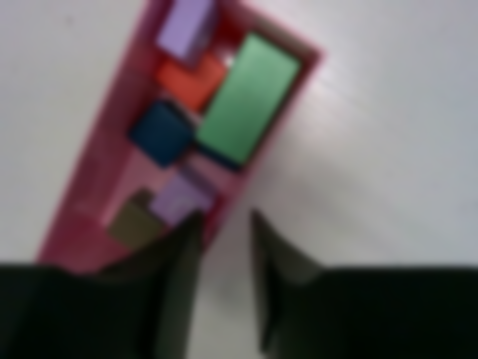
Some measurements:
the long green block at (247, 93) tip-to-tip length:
3 inches
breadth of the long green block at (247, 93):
1 inch
